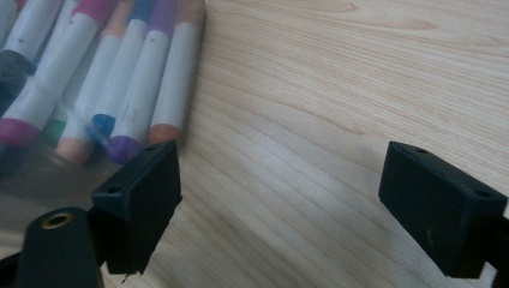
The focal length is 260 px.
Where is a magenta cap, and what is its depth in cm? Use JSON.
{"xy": [18, 132], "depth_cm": 12.5}
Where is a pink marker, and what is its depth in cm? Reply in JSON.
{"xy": [25, 117], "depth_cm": 12.7}
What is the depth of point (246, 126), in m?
0.141
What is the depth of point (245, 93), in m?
0.154
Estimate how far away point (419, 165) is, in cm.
7.5
